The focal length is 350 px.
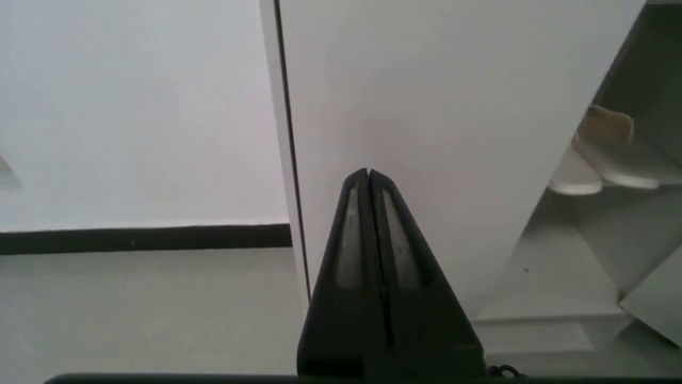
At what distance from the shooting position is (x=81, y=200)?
2.150 ft

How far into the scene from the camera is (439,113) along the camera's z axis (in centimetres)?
25.7

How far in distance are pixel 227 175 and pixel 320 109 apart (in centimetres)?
42.2

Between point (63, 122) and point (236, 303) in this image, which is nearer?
point (63, 122)

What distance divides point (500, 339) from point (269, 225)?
0.472m

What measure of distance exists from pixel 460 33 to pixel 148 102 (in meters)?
0.482

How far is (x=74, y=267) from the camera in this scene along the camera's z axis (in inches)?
28.22

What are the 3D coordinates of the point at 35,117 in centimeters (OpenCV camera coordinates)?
(-47.5, -12.3, 54.3)

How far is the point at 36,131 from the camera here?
55.8cm

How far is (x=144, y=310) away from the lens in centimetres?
65.2

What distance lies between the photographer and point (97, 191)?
2.108 feet

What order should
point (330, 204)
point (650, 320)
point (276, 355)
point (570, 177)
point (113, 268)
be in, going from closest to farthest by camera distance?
point (330, 204)
point (570, 177)
point (650, 320)
point (276, 355)
point (113, 268)

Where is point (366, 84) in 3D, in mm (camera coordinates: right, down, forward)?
(18, -76, 238)

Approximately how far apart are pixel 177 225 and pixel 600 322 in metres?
0.786

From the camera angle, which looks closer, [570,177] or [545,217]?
[570,177]

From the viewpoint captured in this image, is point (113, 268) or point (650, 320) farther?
point (113, 268)

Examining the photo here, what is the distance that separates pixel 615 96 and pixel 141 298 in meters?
0.892

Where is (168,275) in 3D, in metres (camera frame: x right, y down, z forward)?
(-0.344, 0.161, 0.702)

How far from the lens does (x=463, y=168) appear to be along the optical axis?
29.5cm

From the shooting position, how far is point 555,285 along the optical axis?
1.767 feet

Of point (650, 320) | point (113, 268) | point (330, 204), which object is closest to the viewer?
point (330, 204)

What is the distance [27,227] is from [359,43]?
81.5cm

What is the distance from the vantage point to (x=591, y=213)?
58.6cm
